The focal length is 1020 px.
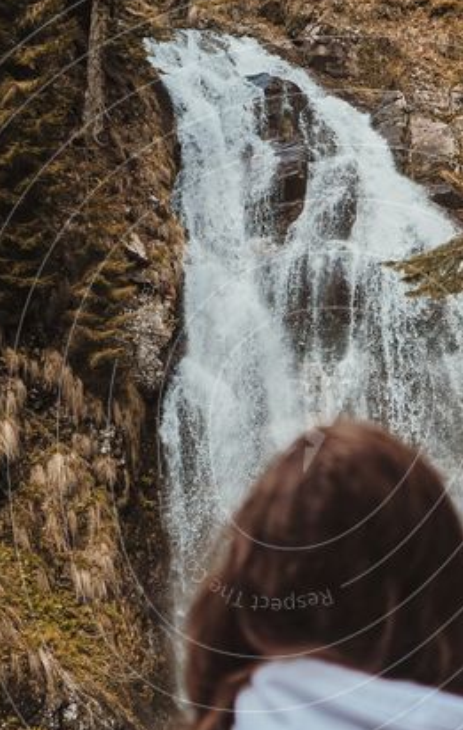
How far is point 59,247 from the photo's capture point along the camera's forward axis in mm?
6563

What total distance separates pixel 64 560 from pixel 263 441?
162 cm

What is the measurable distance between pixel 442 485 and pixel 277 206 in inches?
280

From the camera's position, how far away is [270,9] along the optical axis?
9147 millimetres

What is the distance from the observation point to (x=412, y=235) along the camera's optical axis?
8249 millimetres

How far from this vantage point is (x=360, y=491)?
131cm

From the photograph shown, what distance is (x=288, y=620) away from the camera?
1.32 m

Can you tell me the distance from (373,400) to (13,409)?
2.24 m

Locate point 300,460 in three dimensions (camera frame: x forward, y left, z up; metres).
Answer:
(1.33, -0.09, -0.13)

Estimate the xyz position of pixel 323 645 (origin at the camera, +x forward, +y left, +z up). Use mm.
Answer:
(1324, -122, -374)

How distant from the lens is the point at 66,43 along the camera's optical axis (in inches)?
264

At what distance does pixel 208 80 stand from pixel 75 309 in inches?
115

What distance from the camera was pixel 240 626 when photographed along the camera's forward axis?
52.3 inches

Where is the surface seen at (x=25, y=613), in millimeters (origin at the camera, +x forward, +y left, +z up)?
(5870, 1184, -1433)

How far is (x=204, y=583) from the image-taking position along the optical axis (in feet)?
4.77

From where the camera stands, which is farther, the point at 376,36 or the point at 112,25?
the point at 376,36

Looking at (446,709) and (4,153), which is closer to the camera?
(446,709)

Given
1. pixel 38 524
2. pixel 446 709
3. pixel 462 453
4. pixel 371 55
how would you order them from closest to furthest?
pixel 446 709, pixel 38 524, pixel 462 453, pixel 371 55

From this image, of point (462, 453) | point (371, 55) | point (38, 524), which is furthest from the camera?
point (371, 55)

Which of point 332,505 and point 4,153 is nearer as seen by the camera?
point 332,505

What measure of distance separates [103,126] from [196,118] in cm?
129

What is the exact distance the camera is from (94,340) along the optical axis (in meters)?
7.26

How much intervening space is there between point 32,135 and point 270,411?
2.31m
